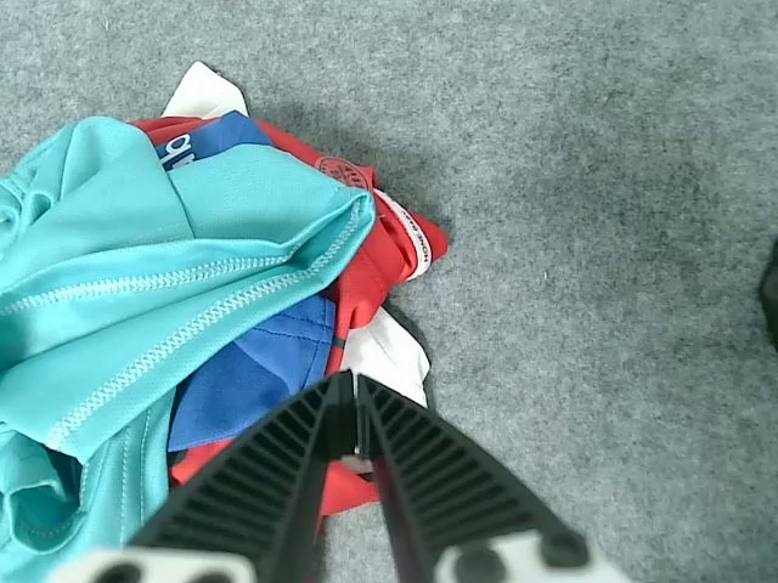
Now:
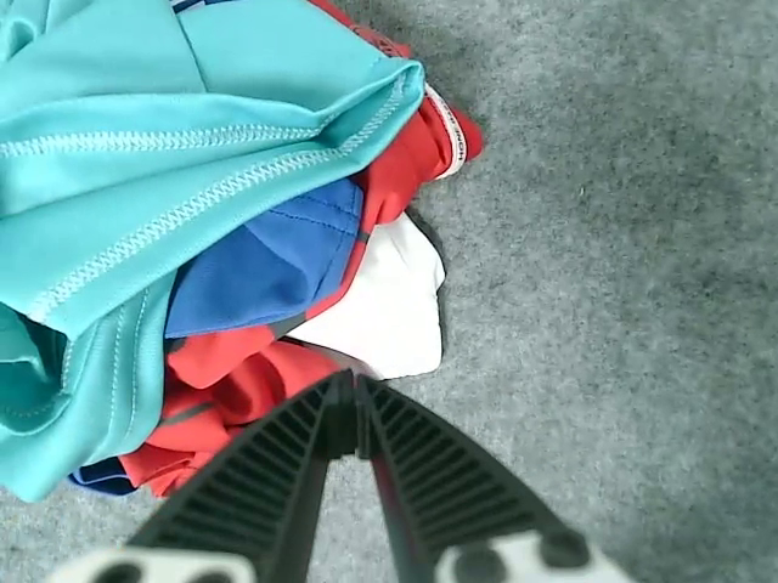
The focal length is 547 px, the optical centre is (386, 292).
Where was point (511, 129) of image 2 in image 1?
[474, 226]
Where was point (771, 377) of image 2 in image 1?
[758, 435]
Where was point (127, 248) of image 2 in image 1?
[126, 377]
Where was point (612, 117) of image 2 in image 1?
[563, 206]
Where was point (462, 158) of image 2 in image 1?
[427, 260]
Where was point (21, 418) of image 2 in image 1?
[44, 538]
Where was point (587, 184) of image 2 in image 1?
[550, 268]
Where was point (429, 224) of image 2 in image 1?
[410, 318]
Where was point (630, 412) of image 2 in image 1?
[625, 482]
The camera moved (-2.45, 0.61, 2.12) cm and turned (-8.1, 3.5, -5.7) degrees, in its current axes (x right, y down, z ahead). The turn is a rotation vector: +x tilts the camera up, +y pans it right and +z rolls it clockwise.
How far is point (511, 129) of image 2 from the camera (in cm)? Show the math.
Same point in image 1: (474, 226)
Lens distortion: small
Without the rotation = (474, 226) rotated by (8.1, -3.5, 5.7) degrees = (452, 154)
Shift in x = 452 - 511 = -59 px
Pixels from centre = 452 - 386 = 66 px
Depth = (focal length * move right - pixels from centre * move ahead) / shift = (547 * (-2.45) - 66 * 2.12) / (-59) = (-1340.15 - 139.92) / (-59) = -1480.07 / (-59) = 25.1 cm
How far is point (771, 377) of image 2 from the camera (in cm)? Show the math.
Same point in image 1: (758, 435)
Lens distortion: small
Without the rotation = (758, 435) rotated by (8.1, -3.5, 5.7) degrees = (690, 383)
Shift in x = 690 - 771 = -81 px
Pixels from centre = 690 - 386 = 304 px
Depth = (focal length * move right - pixels from centre * move ahead) / shift = (547 * (-2.45) - 304 * 2.12) / (-81) = (-1340.15 - 644.48) / (-81) = -1984.63 / (-81) = 24.5 cm
